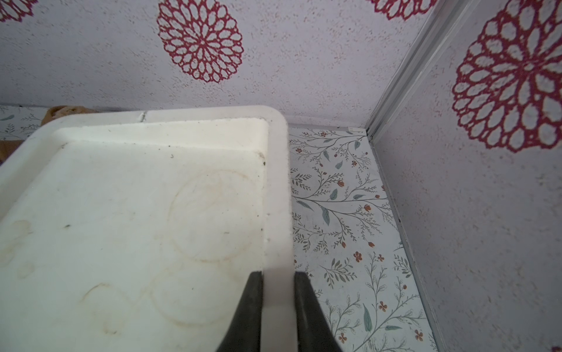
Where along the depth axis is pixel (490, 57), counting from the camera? about 12.2 inches
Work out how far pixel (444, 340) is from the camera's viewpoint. about 14.3 inches
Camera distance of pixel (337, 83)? about 19.5 inches
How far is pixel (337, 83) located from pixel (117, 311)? about 21.0 inches
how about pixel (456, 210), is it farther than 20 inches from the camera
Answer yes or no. no
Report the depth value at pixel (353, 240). about 15.5 inches
